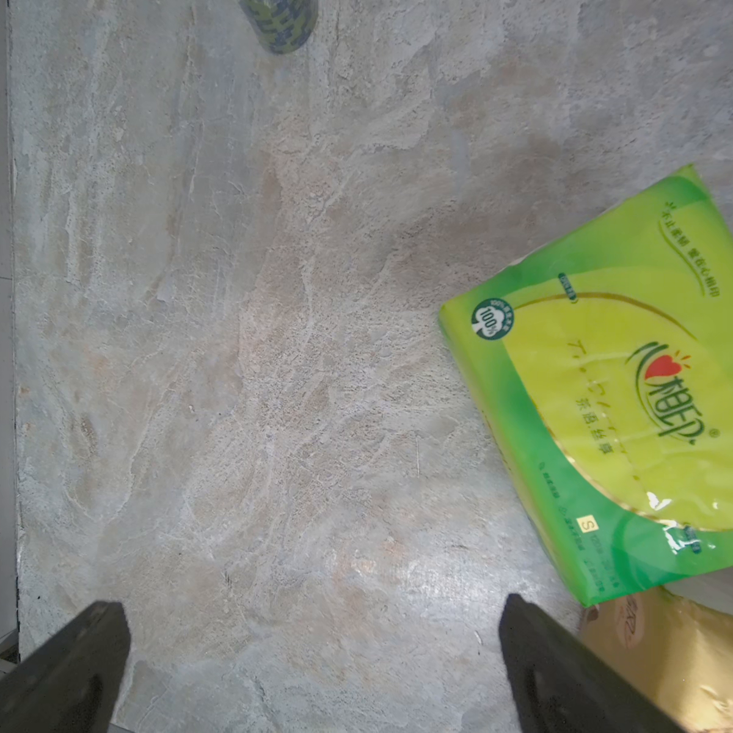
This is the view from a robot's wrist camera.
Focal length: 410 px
### Determine the left-right offset of the green pack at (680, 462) from the fingertips. In cm, please. Use a full sentence.
With respect to the gripper tips, the lateral displacement of the green pack is 12.9 centimetres right.

### How much further along its pointing direction must the tool tip go to reach the level of the green pack? In cm, please. Use a full sentence.
Moving straight along its axis, the tool tip reaches the level of the green pack after 5.5 centimetres.

